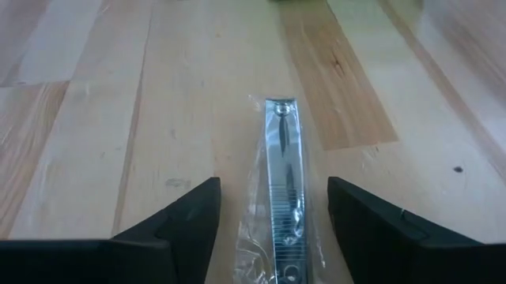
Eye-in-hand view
Please say distance from gripper finger tip until the thin metal clipper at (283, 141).
(a) 0.020 meters (b) 0.044 meters
Answer: a
